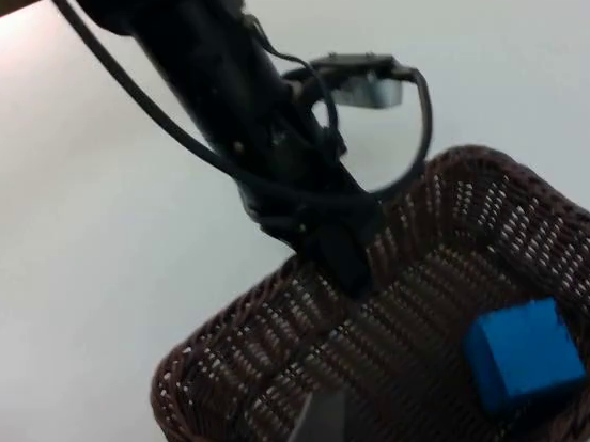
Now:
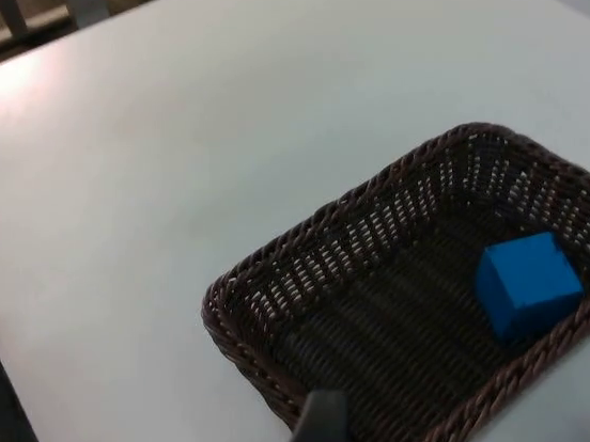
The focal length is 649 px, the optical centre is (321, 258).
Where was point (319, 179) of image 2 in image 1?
hidden
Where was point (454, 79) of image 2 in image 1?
[445, 65]
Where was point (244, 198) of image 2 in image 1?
[203, 217]
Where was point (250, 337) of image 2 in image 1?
[208, 418]
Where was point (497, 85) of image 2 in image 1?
[493, 75]
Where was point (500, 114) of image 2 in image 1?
[495, 114]
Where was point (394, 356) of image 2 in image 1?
[372, 428]
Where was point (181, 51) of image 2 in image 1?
hidden
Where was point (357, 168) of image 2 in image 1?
hidden
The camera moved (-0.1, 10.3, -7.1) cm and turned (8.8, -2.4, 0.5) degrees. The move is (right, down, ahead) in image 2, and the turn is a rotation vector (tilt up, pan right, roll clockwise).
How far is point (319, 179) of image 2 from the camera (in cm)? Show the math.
In image 1: hidden, so can't triangulate
Depth by eye ~ 60.1 cm
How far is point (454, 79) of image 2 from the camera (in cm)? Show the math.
In image 1: (445, 65)
Lens distortion: small
Without the rotation = (445, 65) rotated by (-8.8, 2.4, -0.5) degrees = (468, 167)
Shift in y = 167 - 79 = 88 px
Pixels from centre = 167 - 258 = -91 px
Depth = (focal length * move down - pixels from centre * move ahead) / shift = (649 * 10.3 - (-91) * (-7.1)) / 88 = (6684.7 - 646.1) / 88 = 6038.6 / 88 = 68.6 cm
